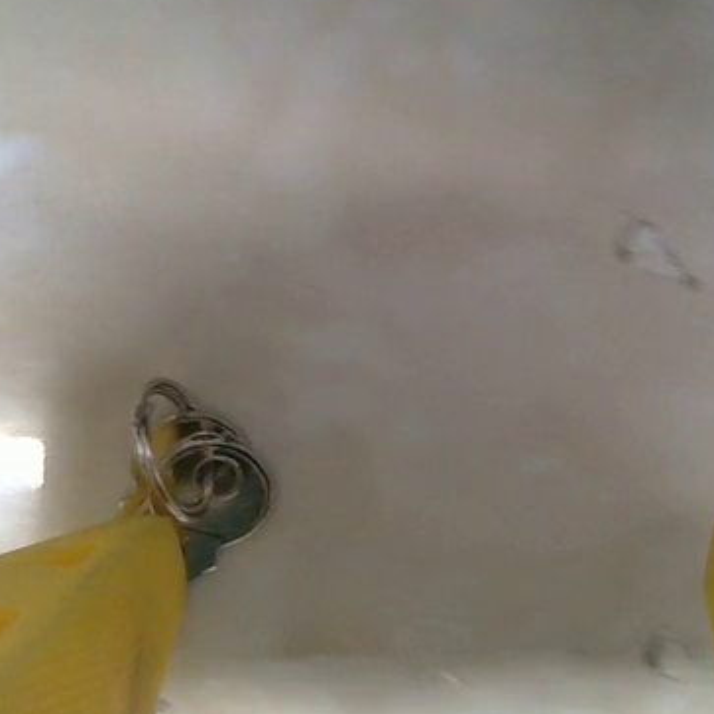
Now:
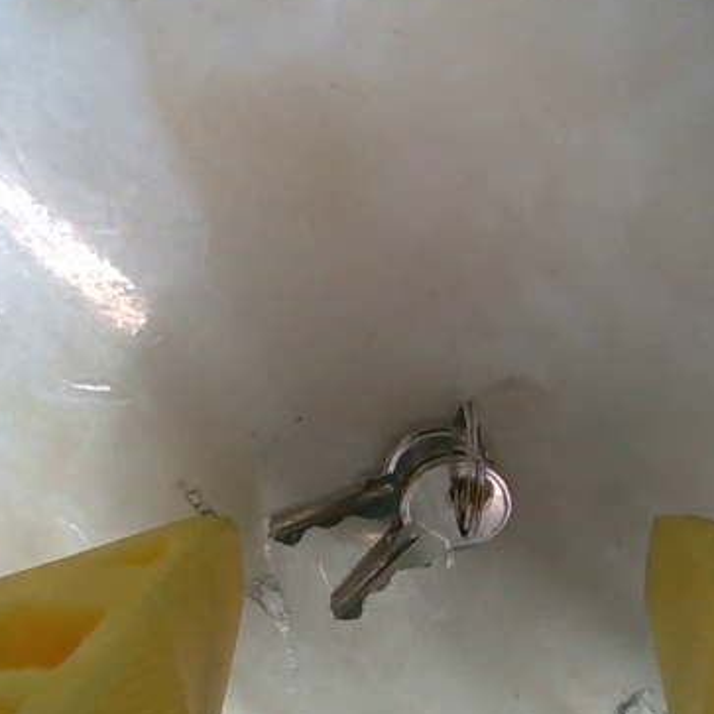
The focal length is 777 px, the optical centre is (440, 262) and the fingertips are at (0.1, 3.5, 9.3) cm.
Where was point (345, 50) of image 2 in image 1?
[4, 242]
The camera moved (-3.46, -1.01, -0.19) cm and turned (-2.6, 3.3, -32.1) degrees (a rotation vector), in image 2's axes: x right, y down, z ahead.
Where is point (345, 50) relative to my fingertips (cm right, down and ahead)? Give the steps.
In image 1: (4, 242)
Lens distortion: small
Without the rotation = (4, 242) rotated by (2.6, -3.3, 32.1) degrees = (33, -44)
Shift in x = 33 - 345 = -312 px
Pixels from centre = 33 - 440 = -407 px
Depth = (focal length · move right - pixels from centre · move ahead) / shift = (777 · (-3.46) - (-407) · (-0.19)) / (-312) = (-2688.42 - 77.33) / (-312) = -2765.75 / (-312) = 8.9 cm
Right of the camera = (x - centre x) · depth / focal length = (345 - 440) · 8.9 / 777 = -1.1 cm
Down from the camera = (y - centre y) · depth / focal length = (50 - 262) · 8.9 / 777 = -2.4 cm
Offset = (right, down, depth) - fingertips = (-1.1, -2.4, 8.9) - (0.1, 3.5, 9.3) = (-1.2, -5.9, -0.4) cm
If I closed now, would that point be between the fingertips? no
